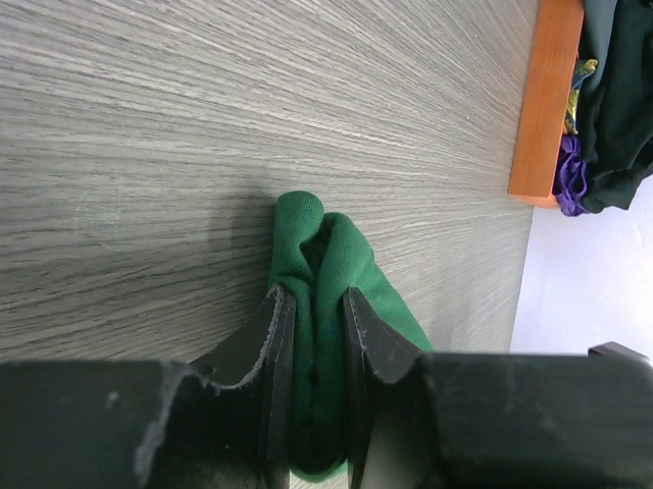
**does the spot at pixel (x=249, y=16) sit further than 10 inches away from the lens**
no

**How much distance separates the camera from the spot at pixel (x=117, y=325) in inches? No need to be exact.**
5 inches.

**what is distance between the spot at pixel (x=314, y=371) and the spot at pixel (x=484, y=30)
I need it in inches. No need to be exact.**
Close to 13 inches.

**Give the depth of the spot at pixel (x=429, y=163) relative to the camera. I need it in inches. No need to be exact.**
Looks like 11 inches.

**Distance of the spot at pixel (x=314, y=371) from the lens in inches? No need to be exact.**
Estimated at 4 inches.

